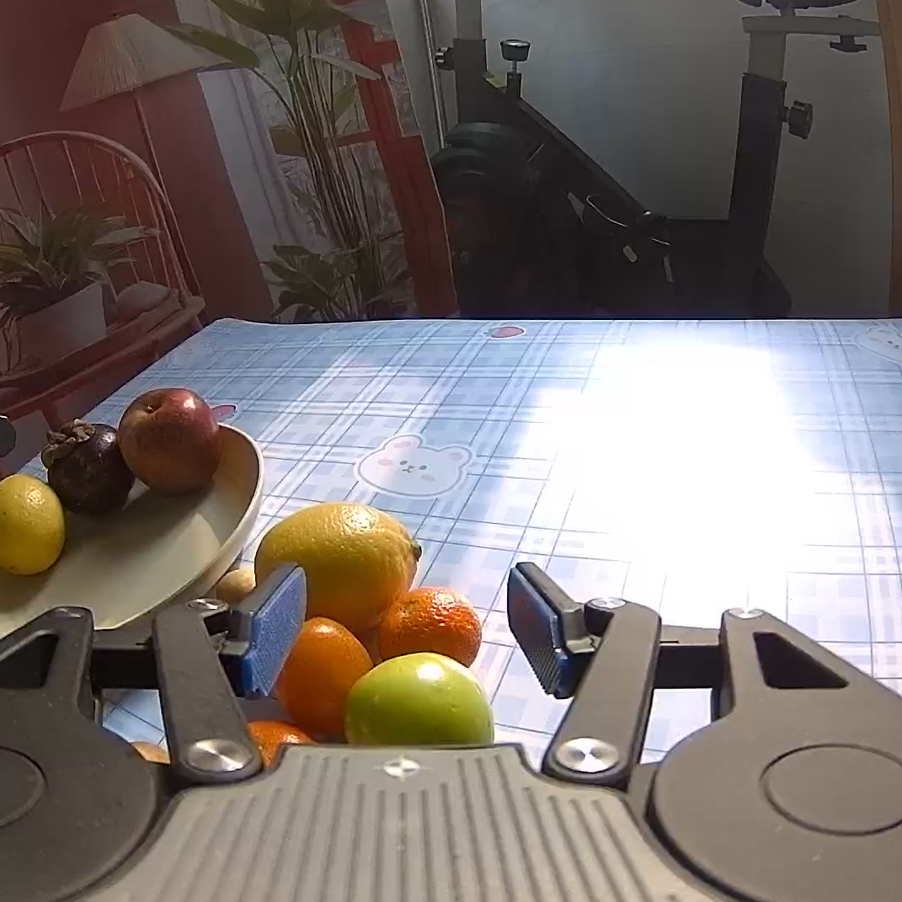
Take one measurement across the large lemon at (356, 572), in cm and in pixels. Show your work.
Real span ≈ 5.4 cm
Edges: (283, 519), (396, 601)
Span in pixels = √((396 - 283)² + (601 - 519)²) = 140 px
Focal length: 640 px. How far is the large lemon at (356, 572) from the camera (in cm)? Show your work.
Distance = focal length · real span / span in pixels = 640 · 5.4 / 140 = 24.7 cm
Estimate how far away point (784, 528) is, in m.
0.24
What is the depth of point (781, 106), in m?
0.69
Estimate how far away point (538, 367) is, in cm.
41.4
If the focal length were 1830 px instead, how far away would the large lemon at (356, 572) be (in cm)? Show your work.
Distance = focal length · real span / span in pixels = 1830 · 5.4 / 140 = 70.6 cm
